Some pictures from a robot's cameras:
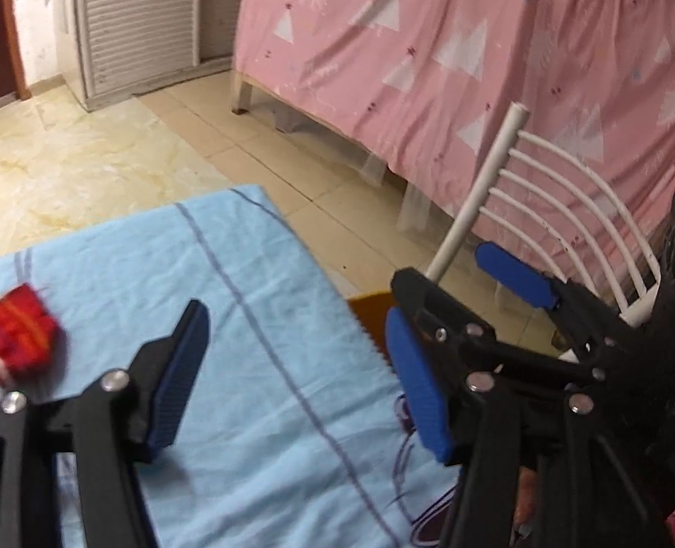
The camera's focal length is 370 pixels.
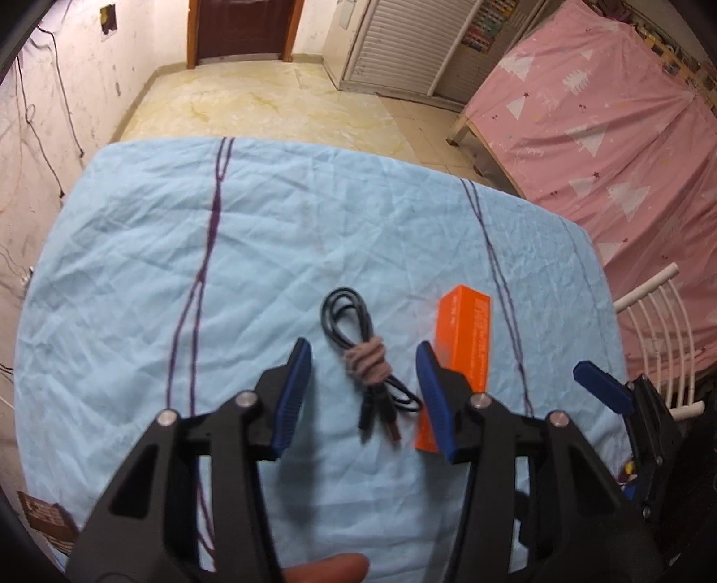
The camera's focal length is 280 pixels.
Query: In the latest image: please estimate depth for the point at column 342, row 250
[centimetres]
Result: roughly 16.3 cm
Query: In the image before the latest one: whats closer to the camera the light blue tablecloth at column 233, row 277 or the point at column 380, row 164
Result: the light blue tablecloth at column 233, row 277
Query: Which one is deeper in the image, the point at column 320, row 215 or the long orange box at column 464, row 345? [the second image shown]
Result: the point at column 320, row 215
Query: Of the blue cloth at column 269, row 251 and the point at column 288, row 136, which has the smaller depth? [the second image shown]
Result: the blue cloth at column 269, row 251
